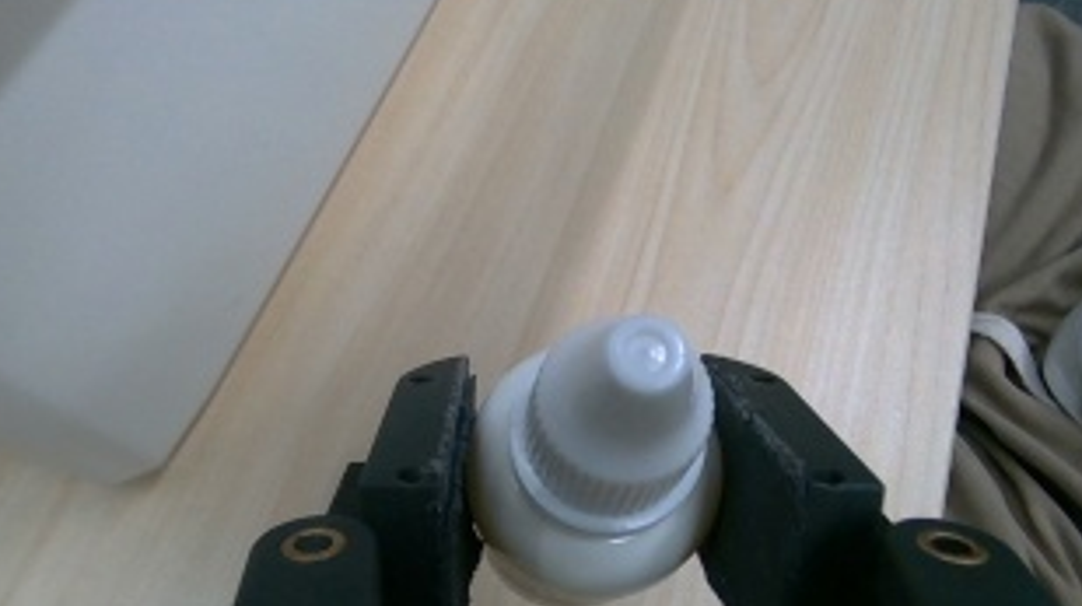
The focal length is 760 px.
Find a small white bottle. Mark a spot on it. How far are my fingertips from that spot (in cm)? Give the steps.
Where the fingertips would meet: pixel (583, 418), depth ≈ 11.4 cm
Small white bottle: pixel (593, 492), depth ≈ 8.1 cm
Ahead = object depth - fingertip depth = 8.1 - 11.4 = -3.3 cm
Right of the fingertips ≈ -0.2 cm
Down from the fingertips ≈ 0.6 cm
Total distance = sqrt(ahead^2 + right^2 + down^2) = sqrt((-3.3)^2 + (-0.2)^2 + 0.6^2) = 3.4 cm
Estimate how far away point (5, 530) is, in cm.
17.1
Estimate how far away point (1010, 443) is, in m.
0.285
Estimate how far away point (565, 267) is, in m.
0.199
